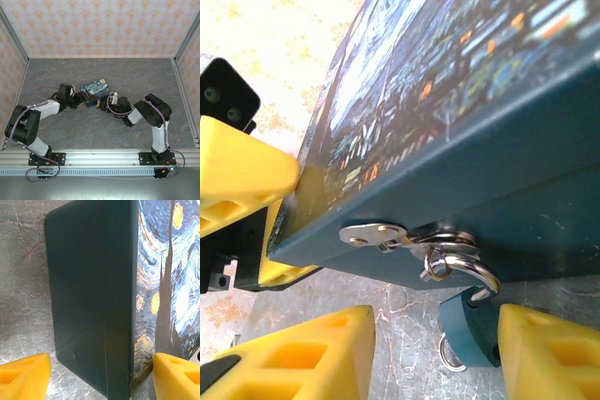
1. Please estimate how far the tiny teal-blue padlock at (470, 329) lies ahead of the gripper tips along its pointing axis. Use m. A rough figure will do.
0.01 m
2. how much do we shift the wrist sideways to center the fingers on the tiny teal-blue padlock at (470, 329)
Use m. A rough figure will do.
0.01 m right
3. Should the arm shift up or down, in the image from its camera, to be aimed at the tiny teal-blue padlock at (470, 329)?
down
